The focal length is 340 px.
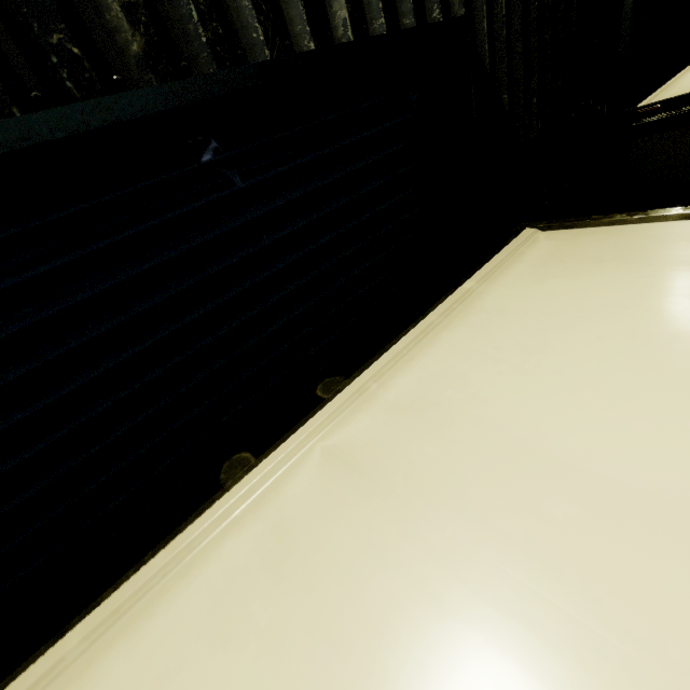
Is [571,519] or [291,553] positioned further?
[291,553]

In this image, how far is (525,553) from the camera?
0.50 m

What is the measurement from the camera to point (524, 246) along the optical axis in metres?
1.39

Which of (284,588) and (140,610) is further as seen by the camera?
(140,610)

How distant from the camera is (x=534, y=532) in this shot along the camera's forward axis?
20.6 inches

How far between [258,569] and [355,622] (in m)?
0.21

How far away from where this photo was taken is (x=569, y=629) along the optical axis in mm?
423

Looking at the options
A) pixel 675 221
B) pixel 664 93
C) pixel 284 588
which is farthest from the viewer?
pixel 664 93

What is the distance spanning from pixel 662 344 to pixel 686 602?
1.72 ft

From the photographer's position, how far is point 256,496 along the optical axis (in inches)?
30.8

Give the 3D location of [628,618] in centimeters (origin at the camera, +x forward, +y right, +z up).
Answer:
(41, 34, -33)

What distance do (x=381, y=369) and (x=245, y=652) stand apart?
0.67 m

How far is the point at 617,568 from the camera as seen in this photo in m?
0.45

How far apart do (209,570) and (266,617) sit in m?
0.17

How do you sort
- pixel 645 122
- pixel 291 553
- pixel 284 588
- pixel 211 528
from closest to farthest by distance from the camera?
pixel 284 588, pixel 291 553, pixel 211 528, pixel 645 122

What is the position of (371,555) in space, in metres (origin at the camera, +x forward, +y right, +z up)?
(0.58, 0.04, -0.36)

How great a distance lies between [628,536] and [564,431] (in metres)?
0.20

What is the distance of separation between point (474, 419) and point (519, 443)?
10 cm

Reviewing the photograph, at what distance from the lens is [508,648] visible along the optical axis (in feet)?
1.40

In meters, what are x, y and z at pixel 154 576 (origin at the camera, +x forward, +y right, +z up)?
(0.68, -0.38, -0.46)

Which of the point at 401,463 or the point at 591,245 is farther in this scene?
the point at 591,245

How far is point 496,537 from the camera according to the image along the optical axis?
1.76 feet

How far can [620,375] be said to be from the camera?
706 millimetres
